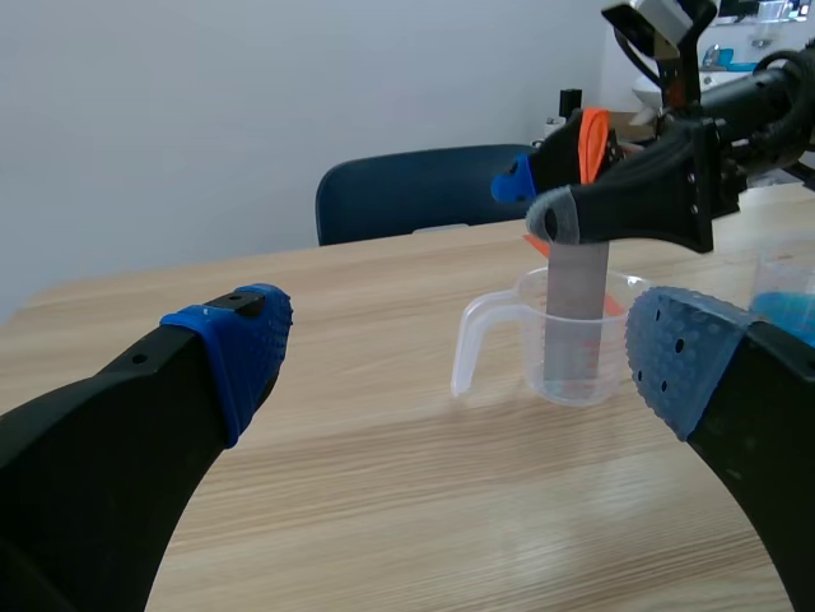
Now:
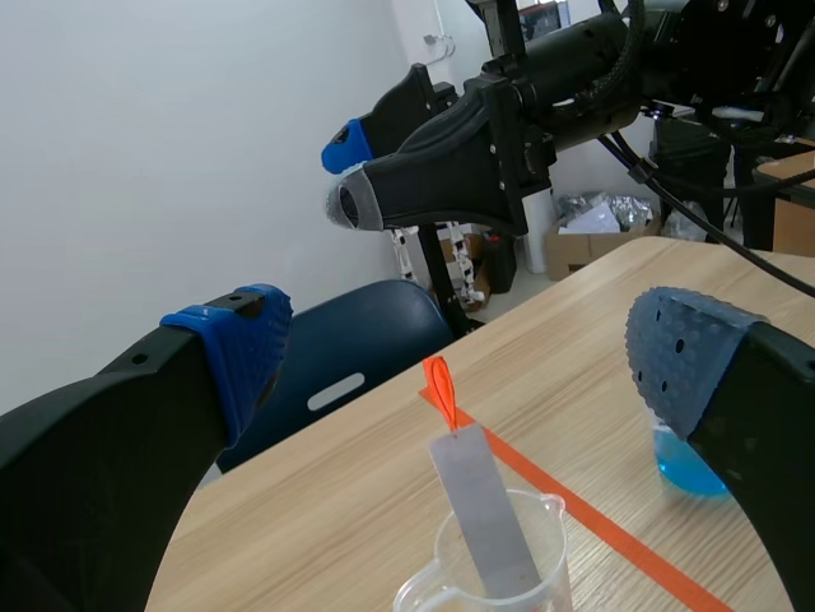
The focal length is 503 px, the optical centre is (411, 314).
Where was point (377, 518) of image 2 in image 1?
[456, 299]
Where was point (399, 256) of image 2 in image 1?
hidden
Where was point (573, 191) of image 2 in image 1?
hidden
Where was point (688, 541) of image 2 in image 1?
hidden
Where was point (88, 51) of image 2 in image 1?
out of view
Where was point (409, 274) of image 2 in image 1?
hidden
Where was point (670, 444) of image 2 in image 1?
[770, 295]
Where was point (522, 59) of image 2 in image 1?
moved
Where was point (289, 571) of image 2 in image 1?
[368, 310]
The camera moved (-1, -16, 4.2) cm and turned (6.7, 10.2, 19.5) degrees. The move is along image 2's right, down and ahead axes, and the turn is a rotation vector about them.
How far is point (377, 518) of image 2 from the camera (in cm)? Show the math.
Match in image 1: (456, 299)
Lens distortion: small
Without the rotation = (456, 299) rotated by (-6.7, -10.2, -19.5) degrees = (370, 358)
Disparity in y = 358 − 518 = -160 px
Pixels from centre = 358 − 314 = 44 px
Depth = (focal length × move down − pixels from centre × move ahead) / disparity = (503 × (-16) − 44 × 4.2) / (-160) = (-8048 − 184.8) / (-160) = -8232.8 / (-160) = 51.5 cm
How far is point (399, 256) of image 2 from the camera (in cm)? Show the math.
Match in image 1: hidden, so can't triangulate
Estimated depth ≈ 211.4 cm
